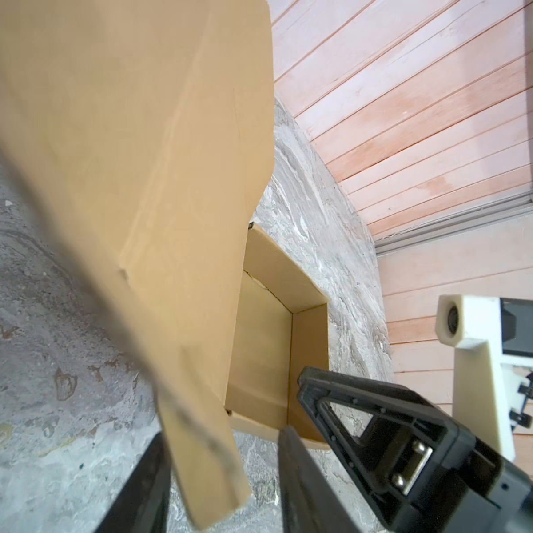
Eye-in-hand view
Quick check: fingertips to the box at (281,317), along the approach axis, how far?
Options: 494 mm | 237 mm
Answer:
237 mm
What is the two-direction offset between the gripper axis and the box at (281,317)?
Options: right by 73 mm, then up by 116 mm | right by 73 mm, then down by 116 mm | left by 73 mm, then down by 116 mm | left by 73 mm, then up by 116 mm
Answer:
right by 73 mm, then down by 116 mm
